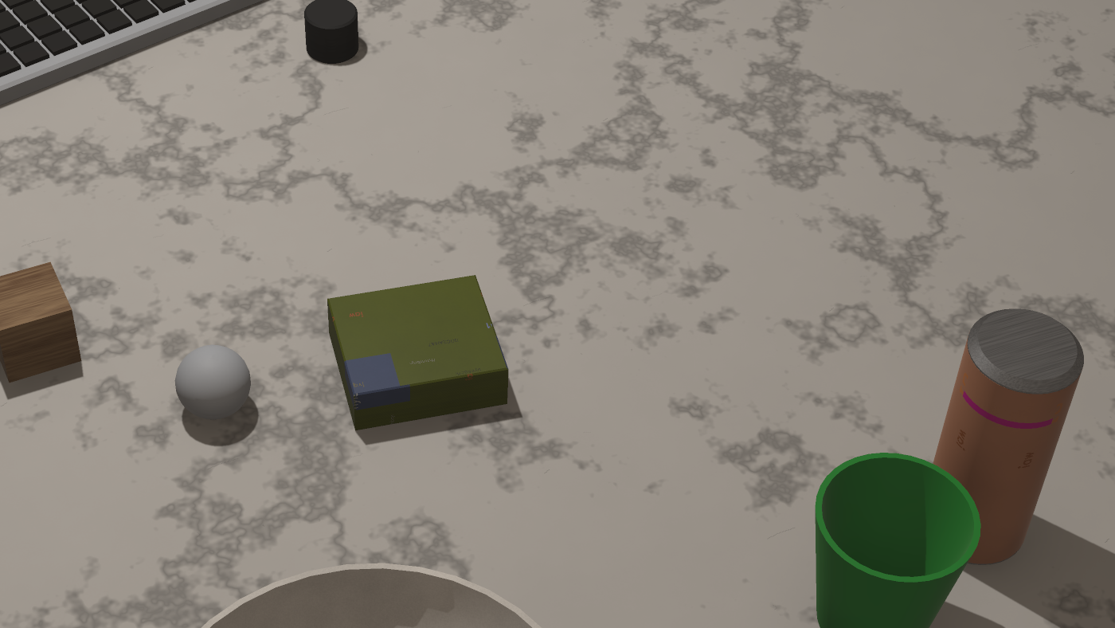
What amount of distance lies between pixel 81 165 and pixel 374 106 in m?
0.18

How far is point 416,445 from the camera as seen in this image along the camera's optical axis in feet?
3.33

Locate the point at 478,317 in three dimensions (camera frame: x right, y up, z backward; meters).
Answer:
(-0.042, -0.002, -1.042)

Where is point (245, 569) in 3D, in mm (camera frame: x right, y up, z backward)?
(-151, -124, -955)

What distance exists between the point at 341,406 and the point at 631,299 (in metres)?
0.18

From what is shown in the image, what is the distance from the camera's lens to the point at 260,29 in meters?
1.25

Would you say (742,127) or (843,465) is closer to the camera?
(843,465)

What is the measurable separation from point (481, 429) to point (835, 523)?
0.20 metres

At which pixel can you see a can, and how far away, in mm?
[1008,421], 897 mm

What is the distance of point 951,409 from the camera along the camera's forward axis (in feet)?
3.05

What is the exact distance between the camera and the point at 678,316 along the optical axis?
3.573 feet

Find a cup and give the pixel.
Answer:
(890,537)

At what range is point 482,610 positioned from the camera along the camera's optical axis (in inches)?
34.61

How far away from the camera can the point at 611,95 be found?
1223 millimetres

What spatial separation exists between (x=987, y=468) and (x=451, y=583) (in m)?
0.26

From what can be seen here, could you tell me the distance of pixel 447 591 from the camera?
2.896 feet

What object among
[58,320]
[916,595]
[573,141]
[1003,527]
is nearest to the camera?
[916,595]

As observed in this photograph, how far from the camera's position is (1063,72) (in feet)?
4.13

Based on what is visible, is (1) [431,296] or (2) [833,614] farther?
(1) [431,296]
